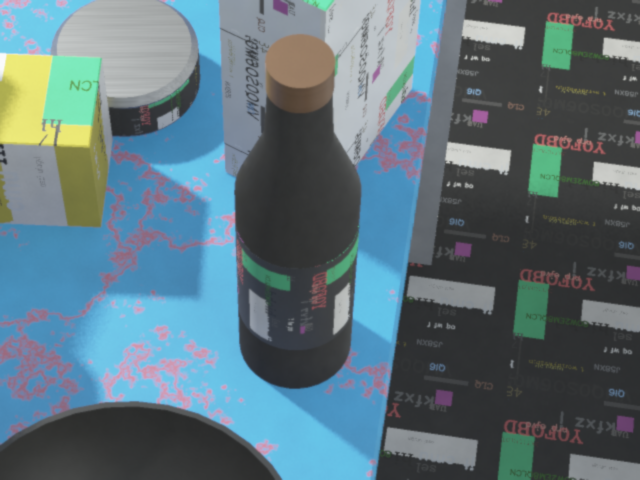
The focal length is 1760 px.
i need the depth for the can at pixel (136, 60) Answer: 100.1 centimeters.
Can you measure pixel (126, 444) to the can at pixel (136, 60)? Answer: 24.1 centimeters.
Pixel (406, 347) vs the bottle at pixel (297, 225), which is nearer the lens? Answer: The bottle at pixel (297, 225).
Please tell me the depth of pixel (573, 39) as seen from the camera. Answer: 227.8 centimeters.
